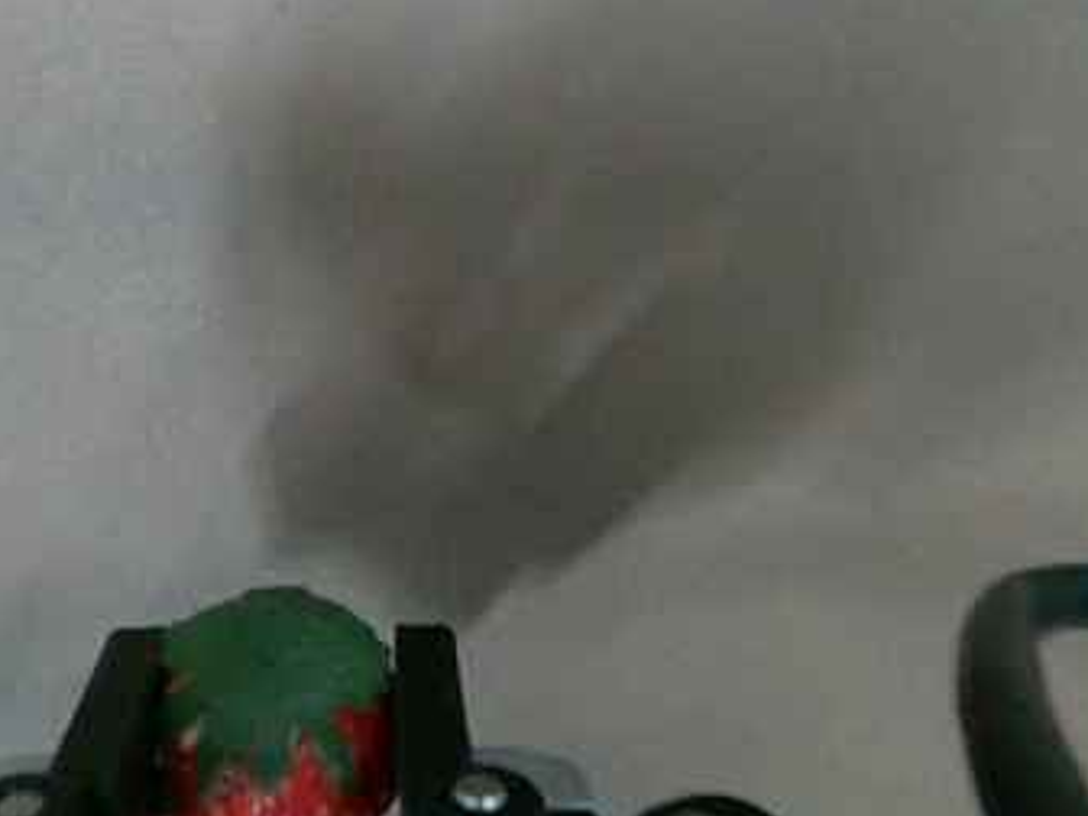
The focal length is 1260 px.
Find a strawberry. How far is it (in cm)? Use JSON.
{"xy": [276, 726], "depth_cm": 13.3}
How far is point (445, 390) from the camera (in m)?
0.175
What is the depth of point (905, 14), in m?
0.148
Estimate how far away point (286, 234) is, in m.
0.170
